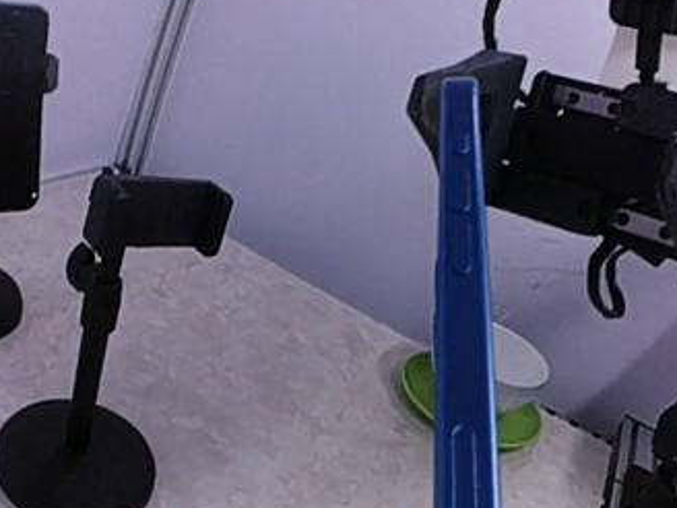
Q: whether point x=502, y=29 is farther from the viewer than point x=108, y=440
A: Yes
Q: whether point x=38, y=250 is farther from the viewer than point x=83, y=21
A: No
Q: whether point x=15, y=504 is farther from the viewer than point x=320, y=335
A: No
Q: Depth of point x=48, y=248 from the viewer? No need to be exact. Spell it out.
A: Twenty-eight inches
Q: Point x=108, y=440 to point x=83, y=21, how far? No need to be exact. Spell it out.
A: Twenty-one inches
